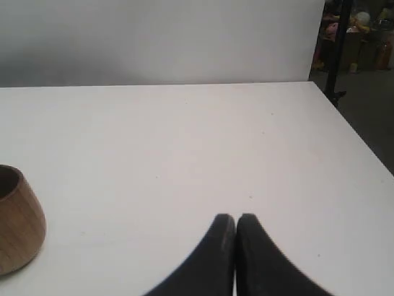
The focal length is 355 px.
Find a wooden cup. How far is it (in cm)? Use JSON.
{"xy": [18, 220], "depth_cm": 29.8}
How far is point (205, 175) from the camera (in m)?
0.450
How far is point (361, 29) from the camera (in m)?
3.238
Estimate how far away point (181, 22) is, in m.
0.651
